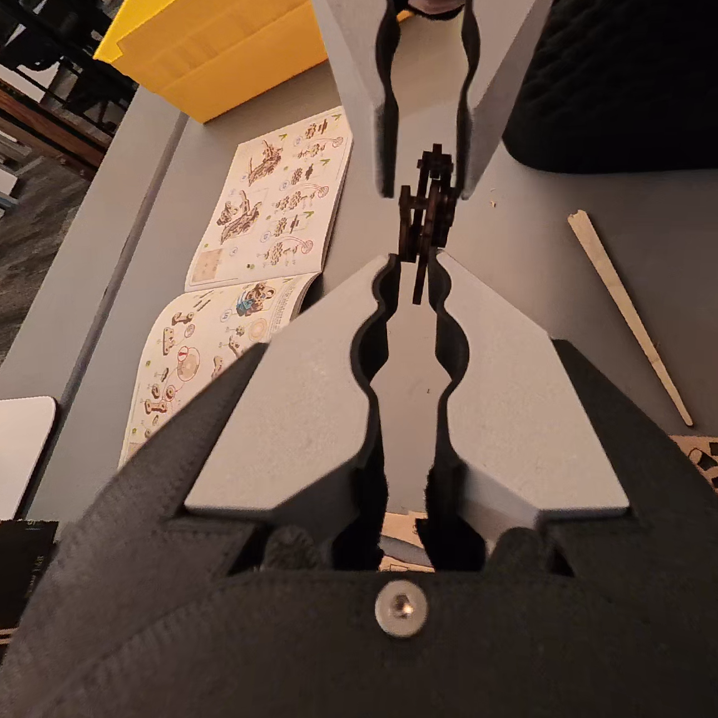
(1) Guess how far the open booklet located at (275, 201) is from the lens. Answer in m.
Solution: About 0.343 meters
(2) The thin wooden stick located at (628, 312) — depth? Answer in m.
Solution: About 0.168 meters
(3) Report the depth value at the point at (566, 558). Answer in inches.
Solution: About 2.4 inches
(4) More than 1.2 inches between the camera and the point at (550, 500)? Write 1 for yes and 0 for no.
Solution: 1
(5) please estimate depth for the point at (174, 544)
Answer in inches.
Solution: About 2.7 inches
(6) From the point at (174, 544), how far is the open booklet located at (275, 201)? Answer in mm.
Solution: About 315 millimeters
